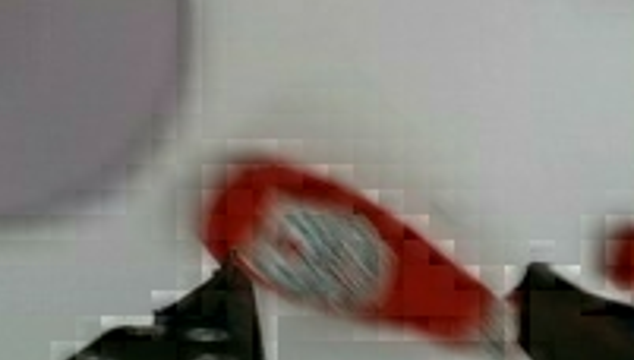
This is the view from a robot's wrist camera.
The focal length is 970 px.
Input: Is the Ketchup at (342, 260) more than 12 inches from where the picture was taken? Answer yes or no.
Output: Yes.
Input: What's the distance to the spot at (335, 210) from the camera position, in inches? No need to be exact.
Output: 22
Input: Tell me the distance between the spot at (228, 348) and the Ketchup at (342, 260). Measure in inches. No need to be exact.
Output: 17
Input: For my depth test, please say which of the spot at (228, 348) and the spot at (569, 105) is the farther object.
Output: spot at (569, 105)
